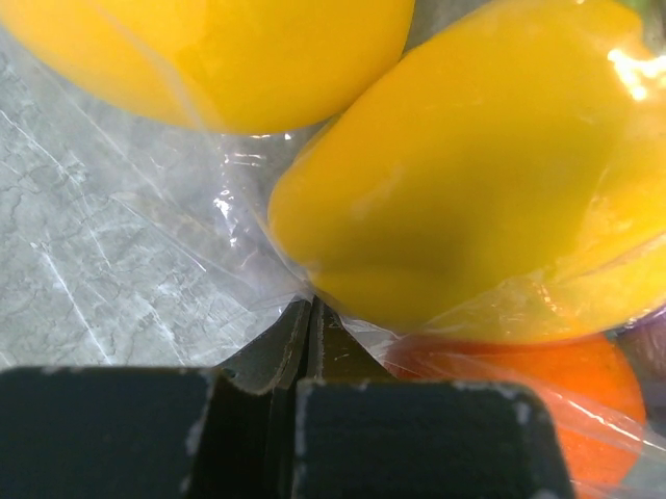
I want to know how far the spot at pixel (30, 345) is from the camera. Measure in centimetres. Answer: Maybe 19.0 centimetres.
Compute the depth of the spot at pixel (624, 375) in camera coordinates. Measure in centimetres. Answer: Approximately 11.1 centimetres.
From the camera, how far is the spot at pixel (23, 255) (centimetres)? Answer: The camera is 16.4 centimetres from the spot at pixel (23, 255).
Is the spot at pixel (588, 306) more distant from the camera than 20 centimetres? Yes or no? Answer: no
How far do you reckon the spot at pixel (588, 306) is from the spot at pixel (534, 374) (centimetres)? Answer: Estimated: 2.3 centimetres.
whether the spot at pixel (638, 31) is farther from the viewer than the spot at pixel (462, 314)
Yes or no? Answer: no
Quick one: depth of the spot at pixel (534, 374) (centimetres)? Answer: The depth is 10.7 centimetres.
